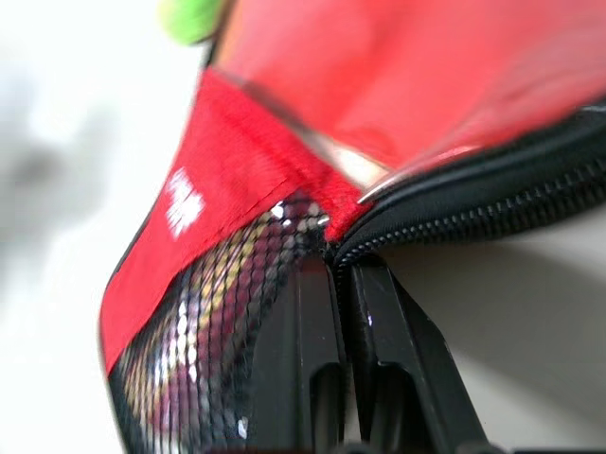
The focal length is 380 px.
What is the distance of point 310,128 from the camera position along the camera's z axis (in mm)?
120

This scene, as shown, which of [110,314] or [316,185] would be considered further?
[110,314]

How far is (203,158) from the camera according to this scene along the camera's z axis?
0.126 metres

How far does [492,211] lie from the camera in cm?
6.8

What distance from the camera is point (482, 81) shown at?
108mm

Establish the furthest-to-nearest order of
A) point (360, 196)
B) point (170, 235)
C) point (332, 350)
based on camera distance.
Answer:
point (170, 235) > point (360, 196) > point (332, 350)

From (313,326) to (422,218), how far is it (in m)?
0.030

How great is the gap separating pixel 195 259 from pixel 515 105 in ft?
0.326

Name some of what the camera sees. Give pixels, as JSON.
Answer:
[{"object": "mesh pocket", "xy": [217, 312]}]

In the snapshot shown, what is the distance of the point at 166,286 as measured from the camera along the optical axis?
5.04 inches

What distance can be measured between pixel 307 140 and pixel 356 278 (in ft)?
0.187

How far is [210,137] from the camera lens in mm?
126

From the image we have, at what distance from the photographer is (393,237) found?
3.00 inches

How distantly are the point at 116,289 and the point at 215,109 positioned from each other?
9.2cm

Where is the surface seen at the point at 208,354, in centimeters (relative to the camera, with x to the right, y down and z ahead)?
(-2.6, 3.7, 10.8)

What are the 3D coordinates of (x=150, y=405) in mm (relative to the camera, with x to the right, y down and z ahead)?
(-48, 58, 121)

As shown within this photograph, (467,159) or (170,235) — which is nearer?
(467,159)

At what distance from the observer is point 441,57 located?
117 millimetres
